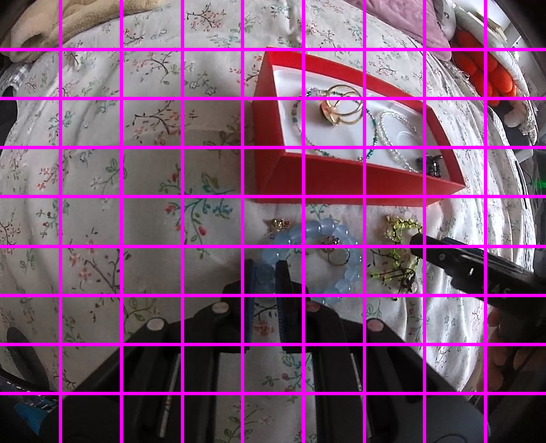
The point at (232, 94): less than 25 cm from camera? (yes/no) yes
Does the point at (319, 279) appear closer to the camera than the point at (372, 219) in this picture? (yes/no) yes
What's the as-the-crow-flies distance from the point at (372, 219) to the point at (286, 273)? ~9.4 cm
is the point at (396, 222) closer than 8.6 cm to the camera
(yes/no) no
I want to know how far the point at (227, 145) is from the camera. ~13.6 cm
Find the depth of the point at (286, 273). ~10.4 cm
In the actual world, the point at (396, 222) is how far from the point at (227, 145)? ~14.9 cm
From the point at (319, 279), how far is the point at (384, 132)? ~12.1 cm
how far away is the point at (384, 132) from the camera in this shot ~13.5 cm
